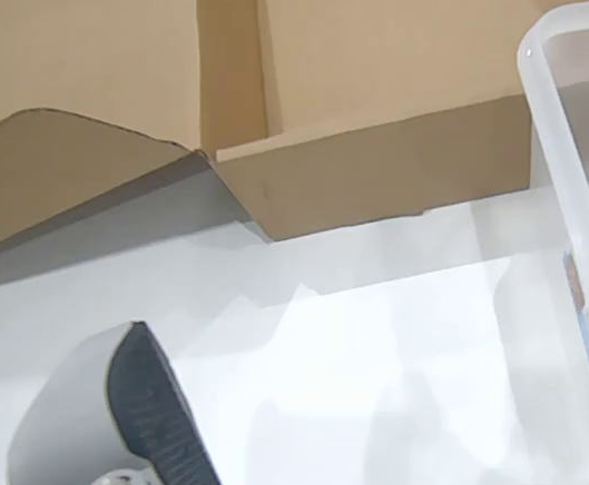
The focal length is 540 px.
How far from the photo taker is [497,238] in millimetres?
247

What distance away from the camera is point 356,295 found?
25.2 centimetres

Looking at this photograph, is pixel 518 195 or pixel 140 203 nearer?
pixel 518 195

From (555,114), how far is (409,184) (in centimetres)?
8.8

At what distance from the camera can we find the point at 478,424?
0.208m

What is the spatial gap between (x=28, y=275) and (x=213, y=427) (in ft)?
0.458

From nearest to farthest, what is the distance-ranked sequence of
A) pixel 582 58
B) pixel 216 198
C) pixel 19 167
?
pixel 582 58, pixel 19 167, pixel 216 198

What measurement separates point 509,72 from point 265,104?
13.4cm

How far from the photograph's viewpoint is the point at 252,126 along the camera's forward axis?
287mm

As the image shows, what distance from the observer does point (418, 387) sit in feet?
0.731

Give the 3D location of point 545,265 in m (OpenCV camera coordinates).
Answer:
(0.115, 0.009, 0.234)

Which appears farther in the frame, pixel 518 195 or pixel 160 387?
pixel 518 195

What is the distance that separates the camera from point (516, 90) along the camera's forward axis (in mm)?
210

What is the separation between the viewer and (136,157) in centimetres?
22.6

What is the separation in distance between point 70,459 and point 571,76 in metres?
0.200

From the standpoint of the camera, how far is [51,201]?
245 mm

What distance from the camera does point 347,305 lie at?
0.251m

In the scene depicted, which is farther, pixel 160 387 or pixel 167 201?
pixel 167 201

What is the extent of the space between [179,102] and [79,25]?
0.107 metres

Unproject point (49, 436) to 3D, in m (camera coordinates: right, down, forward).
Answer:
(-0.040, 0.031, 0.088)

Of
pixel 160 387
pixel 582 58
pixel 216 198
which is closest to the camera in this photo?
pixel 160 387

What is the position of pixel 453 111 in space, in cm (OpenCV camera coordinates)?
(6.3, -5.2, 21.5)

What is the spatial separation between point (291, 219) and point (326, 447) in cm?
10.8
